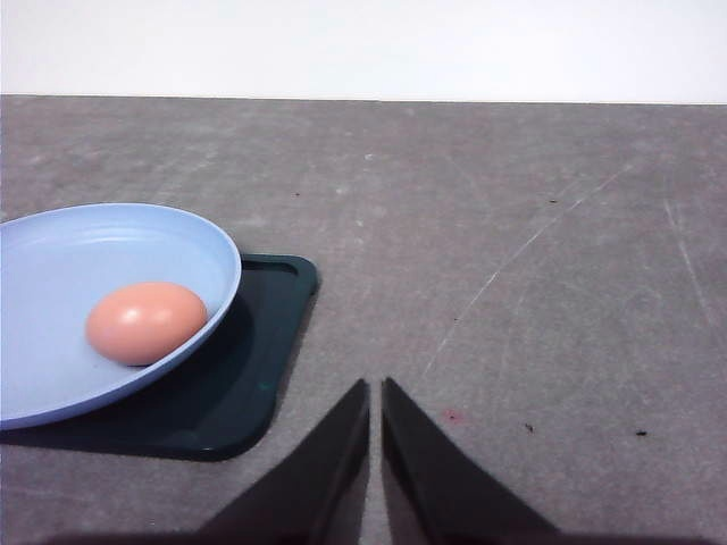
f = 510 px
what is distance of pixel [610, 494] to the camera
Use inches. 8.8
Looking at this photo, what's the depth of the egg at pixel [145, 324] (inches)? 10.2
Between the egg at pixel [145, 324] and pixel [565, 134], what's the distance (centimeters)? 49.8
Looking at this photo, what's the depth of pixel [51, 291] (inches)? 13.1
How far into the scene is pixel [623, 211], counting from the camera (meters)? 0.433
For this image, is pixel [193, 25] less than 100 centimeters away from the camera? yes
